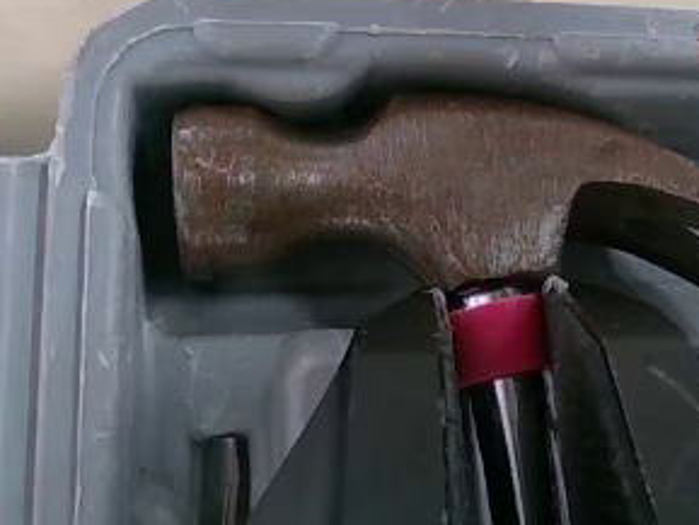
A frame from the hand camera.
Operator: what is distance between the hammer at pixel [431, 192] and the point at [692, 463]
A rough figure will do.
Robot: ~2 in
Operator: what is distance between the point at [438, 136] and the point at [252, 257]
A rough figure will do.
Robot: ~1 in
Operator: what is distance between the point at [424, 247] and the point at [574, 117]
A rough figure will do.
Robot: ~1 in
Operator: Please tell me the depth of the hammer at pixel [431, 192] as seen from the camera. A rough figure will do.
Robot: ~4 in
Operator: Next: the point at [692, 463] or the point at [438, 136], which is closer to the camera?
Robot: the point at [692, 463]
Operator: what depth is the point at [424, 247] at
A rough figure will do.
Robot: ~4 in
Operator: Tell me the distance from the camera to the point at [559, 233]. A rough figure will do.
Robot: ~4 in
